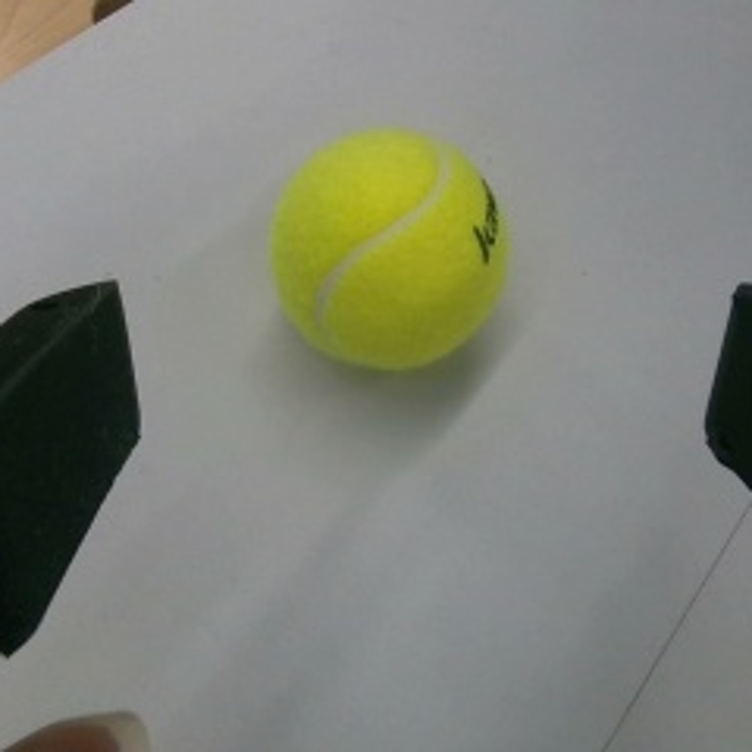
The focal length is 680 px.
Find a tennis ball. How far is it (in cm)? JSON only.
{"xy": [390, 233], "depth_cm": 16.3}
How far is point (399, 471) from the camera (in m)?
0.199
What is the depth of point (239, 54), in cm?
27.2
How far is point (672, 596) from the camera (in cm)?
18.9
